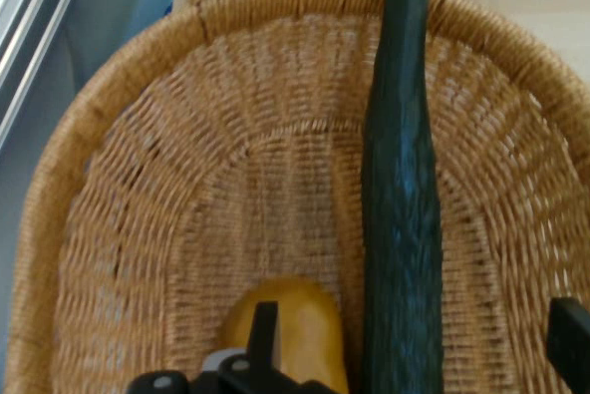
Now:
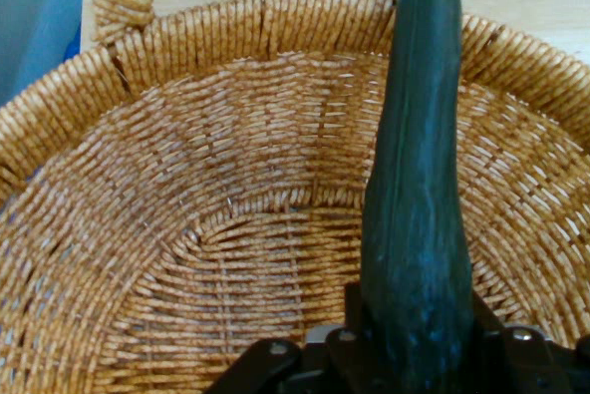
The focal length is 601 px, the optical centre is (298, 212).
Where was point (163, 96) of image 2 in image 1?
[228, 43]
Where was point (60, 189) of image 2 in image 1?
[158, 104]
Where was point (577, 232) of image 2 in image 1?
[513, 145]
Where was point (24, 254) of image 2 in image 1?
[133, 146]
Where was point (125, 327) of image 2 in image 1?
[194, 206]
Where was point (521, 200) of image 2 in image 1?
[475, 125]
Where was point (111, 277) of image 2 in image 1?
[186, 173]
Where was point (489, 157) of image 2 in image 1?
[452, 93]
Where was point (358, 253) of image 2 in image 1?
[358, 162]
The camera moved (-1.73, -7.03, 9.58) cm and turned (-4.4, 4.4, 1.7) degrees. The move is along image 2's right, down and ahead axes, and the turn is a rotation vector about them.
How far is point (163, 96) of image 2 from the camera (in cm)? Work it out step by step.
Same point in image 1: (228, 43)
Lens distortion: small
With the camera's turn undone = (228, 43) rotated by (4.4, -4.4, -1.7) degrees = (172, -8)
Disparity in y = -8 - 96 = -104 px
Pixels from centre = -8 - 212 = -220 px
Depth = (focal length * move down - pixels from centre * move ahead) / disparity = (601 * (-7.03) - (-220) * 9.58) / (-104) = (-4225.03 - (-2107.6)) / (-104) = -2117.43 / (-104) = 20.4 cm
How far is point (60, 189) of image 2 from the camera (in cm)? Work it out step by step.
Same point in image 1: (158, 104)
Lens distortion: small
With the camera's turn undone = (158, 104) rotated by (4.4, -4.4, -1.7) degrees = (101, 58)
Disparity in y = 58 - 189 = -131 px
Pixels from centre = 58 - 212 = -154 px
Depth = (focal length * move down - pixels from centre * move ahead) / disparity = (601 * (-7.03) - (-154) * 9.58) / (-131) = (-4225.03 - (-1475.32)) / (-131) = -2749.71 / (-131) = 21.0 cm
